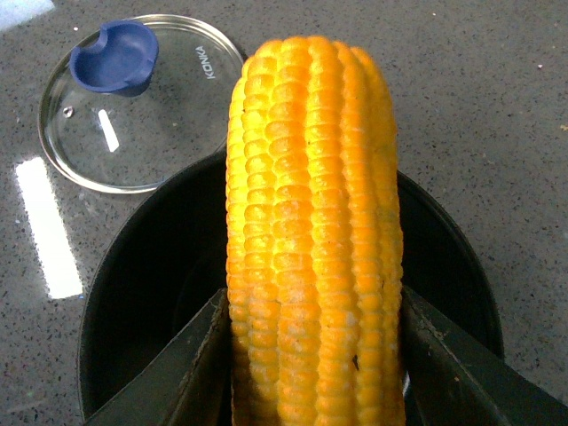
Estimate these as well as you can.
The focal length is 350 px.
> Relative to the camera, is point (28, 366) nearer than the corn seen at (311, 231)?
no
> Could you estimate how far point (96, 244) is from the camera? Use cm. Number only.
24.5
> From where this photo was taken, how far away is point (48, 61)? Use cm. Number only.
30.7
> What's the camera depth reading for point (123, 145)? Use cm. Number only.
27.1
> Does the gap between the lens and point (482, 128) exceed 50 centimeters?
no
